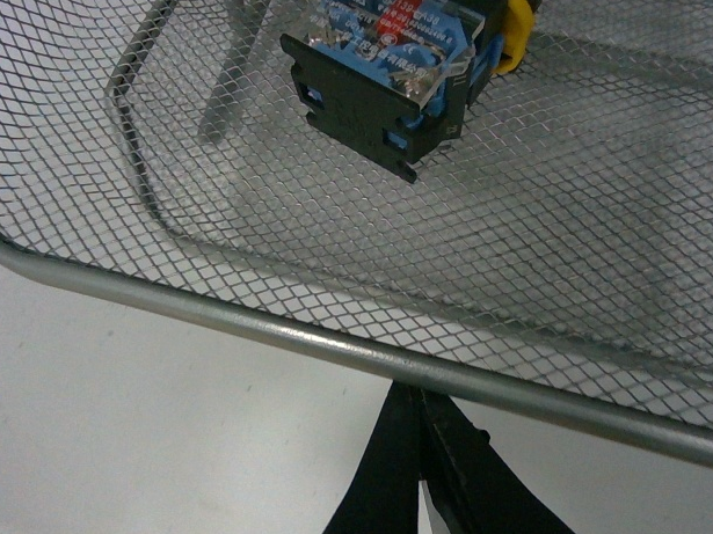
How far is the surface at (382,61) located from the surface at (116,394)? 16.7 centimetres.
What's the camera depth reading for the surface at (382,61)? 9.4 centimetres.
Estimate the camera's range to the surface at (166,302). 8.4 centimetres.
